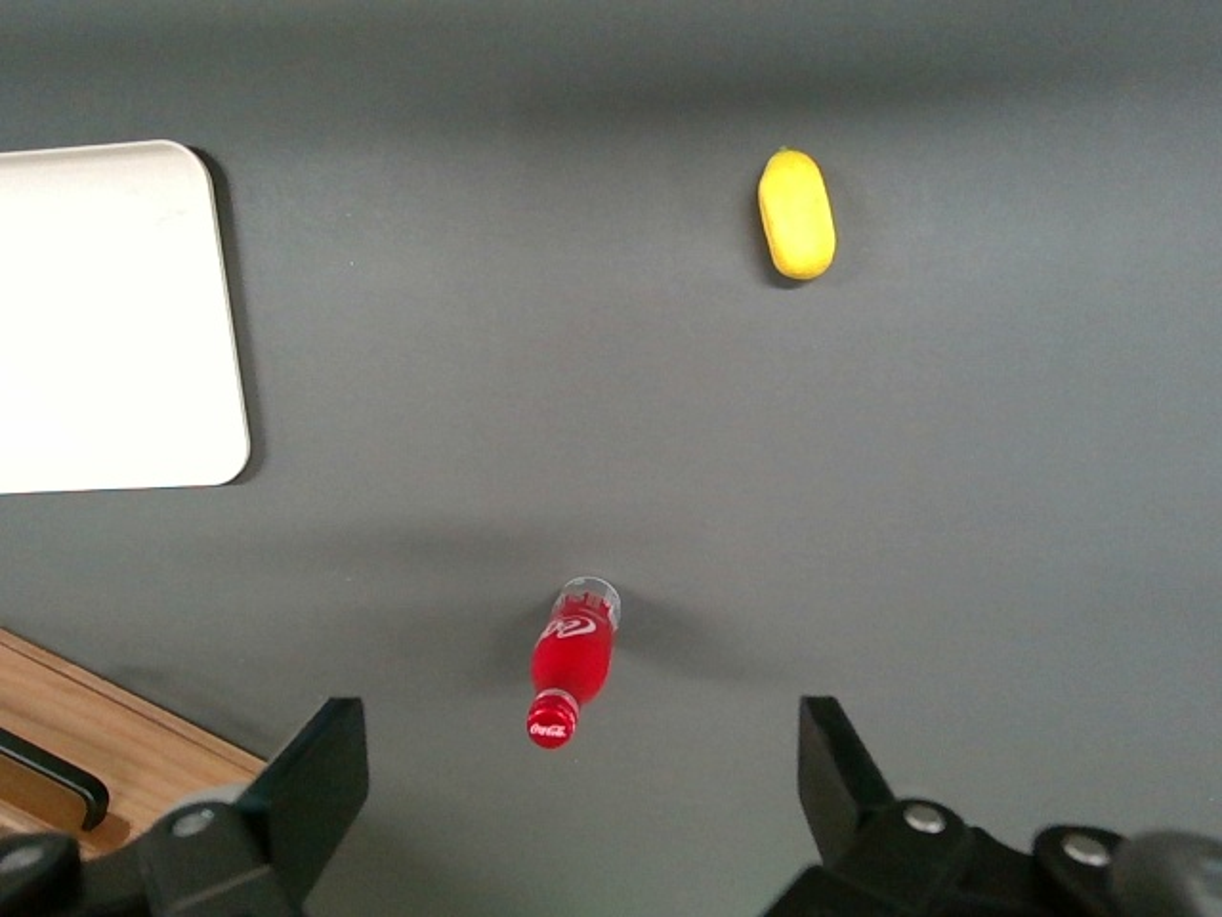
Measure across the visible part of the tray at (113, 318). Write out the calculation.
True size ~ 27.0 cm
Opposite edges: (112, 146), (126, 487)
Size in pixels = sqrt((126 - 112)**2 + (487 - 146)**2) = 341 px
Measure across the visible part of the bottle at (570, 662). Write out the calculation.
True size ~ 5.3 cm
Opposite edges: (531, 655), (608, 670)
Size in pixels = sqrt((608 - 531)**2 + (670 - 655)**2) = 78 px
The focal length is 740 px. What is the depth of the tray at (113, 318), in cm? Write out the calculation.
Distance = focal length * true size / size in pixels = 740 * 27.0 / 341 = 58.6 cm
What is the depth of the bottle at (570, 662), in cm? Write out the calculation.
Distance = focal length * true size / size in pixels = 740 * 5.3 / 78 = 50.3 cm
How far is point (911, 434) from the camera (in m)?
0.561
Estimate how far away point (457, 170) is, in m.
0.549
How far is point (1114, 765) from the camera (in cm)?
59.8
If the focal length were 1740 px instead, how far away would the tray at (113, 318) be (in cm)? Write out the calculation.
Distance = focal length * true size / size in pixels = 1740 * 27.0 / 341 = 137.8 cm
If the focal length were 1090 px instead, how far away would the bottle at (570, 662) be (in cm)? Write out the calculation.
Distance = focal length * true size / size in pixels = 1090 * 5.3 / 78 = 74.1 cm
